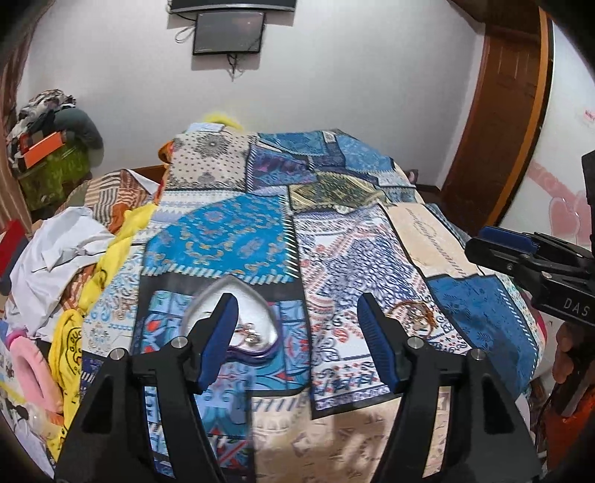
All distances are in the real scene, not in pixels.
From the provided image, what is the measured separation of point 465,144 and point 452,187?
1.493 ft

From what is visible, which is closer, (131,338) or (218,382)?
(218,382)

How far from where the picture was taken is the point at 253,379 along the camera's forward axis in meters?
0.187

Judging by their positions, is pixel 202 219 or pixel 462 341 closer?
pixel 462 341

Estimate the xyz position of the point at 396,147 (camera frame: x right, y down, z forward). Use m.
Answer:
(0.815, -0.764, 1.667)

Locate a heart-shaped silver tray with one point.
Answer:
[244, 297]

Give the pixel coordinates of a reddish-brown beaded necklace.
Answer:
(416, 316)

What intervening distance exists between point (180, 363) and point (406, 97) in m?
1.935

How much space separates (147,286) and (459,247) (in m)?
0.520

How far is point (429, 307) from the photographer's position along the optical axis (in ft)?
0.758

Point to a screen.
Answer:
(228, 31)

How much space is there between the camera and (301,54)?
3.470ft

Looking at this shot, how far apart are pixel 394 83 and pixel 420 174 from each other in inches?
36.99

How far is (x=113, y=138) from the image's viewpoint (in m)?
1.045

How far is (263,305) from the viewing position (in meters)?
0.229

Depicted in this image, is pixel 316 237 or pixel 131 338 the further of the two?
pixel 316 237

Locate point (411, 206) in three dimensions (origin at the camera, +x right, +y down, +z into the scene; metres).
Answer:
(0.261, -0.078, 0.479)

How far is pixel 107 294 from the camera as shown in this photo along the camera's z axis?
229 millimetres

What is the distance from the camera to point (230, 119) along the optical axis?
1.259 metres

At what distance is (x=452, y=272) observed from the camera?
0.979ft

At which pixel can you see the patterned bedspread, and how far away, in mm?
(238,237), 335 mm
